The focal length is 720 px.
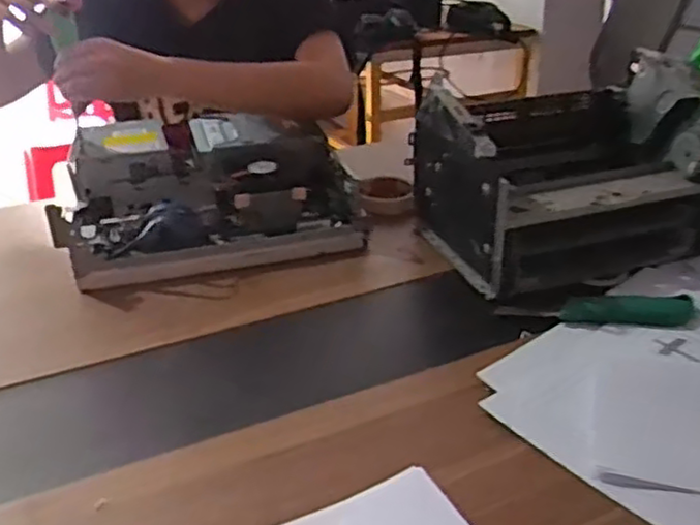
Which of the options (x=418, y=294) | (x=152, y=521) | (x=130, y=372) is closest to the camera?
(x=152, y=521)

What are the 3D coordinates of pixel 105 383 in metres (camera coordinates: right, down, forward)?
(-0.211, 0.105, 0.628)

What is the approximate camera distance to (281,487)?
53.3 centimetres

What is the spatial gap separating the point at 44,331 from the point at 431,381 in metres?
0.413

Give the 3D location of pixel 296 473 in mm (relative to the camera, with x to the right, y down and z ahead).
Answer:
(-41, 162, 551)

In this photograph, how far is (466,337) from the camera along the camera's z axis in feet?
2.462

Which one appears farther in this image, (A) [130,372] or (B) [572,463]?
(A) [130,372]

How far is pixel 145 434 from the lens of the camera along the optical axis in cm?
59.5

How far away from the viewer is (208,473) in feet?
1.796

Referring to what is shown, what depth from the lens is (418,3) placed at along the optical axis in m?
2.634

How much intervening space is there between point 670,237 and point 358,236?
368 millimetres

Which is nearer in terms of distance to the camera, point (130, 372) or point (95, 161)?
point (130, 372)

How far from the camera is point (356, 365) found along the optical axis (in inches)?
29.94

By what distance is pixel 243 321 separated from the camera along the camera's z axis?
2.453 ft

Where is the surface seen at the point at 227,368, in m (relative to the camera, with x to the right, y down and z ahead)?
(-0.118, 0.103, 0.700)

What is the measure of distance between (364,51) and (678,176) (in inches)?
63.32

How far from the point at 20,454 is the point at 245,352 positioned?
22.3 cm

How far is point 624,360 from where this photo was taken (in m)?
0.661

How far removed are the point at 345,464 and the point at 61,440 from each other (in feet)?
0.747

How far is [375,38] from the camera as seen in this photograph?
7.680 ft

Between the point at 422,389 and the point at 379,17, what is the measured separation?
1.962 metres

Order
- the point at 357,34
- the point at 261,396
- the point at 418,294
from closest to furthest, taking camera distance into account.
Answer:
the point at 261,396 < the point at 418,294 < the point at 357,34

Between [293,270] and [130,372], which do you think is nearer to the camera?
[130,372]
